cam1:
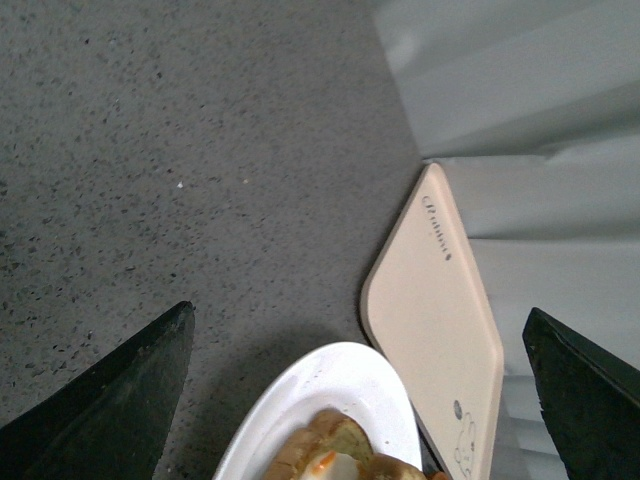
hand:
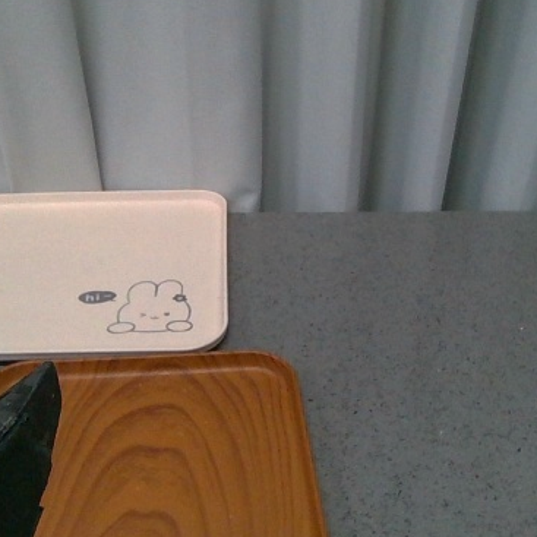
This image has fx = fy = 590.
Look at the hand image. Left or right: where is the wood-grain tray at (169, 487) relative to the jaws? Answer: left
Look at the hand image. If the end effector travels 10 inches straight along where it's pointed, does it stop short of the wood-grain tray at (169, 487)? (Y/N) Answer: N
